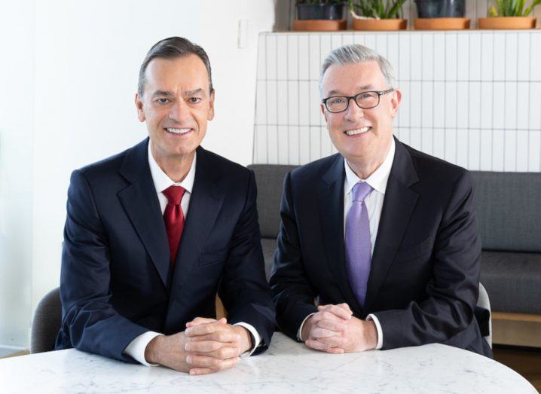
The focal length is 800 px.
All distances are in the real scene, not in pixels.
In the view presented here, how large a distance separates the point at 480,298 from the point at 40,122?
2.43 meters

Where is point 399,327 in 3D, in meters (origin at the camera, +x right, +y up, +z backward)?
(0.28, -0.28, -1.72)

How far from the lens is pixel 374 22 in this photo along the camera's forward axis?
4.45 m

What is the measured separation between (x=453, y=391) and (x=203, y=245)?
28.9 inches

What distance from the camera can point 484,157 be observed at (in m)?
4.24

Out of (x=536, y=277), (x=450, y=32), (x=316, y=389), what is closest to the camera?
(x=316, y=389)

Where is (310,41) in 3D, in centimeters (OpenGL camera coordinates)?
(22, 86, -440)

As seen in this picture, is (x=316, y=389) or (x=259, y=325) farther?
(x=259, y=325)

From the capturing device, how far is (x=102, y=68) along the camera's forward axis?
3.68 metres

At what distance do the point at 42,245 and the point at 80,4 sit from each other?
1.15 meters

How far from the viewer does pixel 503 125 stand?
165 inches

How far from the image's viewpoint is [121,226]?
186 cm

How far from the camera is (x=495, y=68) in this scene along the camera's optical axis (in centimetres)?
416

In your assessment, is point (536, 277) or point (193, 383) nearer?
point (193, 383)

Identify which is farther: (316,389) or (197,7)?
(197,7)

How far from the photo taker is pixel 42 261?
12.5 ft

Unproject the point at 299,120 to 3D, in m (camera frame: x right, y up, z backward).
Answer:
(0.16, 0.43, -4.46)

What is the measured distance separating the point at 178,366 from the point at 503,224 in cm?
279

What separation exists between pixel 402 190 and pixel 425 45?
2.45m

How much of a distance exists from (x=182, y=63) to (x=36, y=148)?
203cm

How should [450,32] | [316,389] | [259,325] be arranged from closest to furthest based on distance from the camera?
[316,389] → [259,325] → [450,32]

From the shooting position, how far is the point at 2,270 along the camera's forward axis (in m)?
3.80

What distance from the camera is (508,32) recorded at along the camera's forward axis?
4.13 meters
